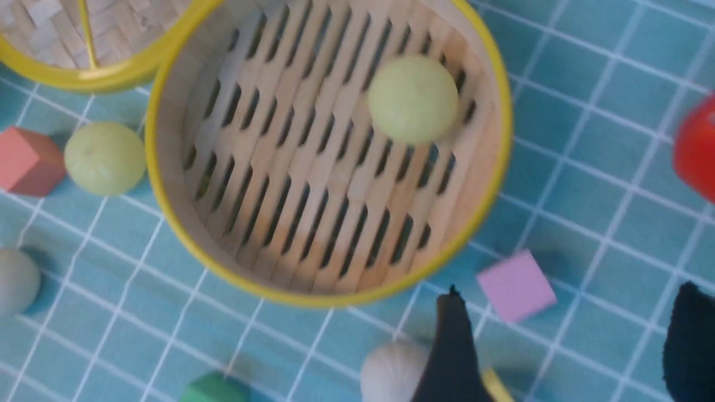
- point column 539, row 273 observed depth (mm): 308
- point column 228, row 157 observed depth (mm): 348
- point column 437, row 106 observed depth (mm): 299
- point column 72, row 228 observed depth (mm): 393
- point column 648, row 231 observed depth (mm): 334
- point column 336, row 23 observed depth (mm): 344
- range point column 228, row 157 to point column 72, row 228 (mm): 148
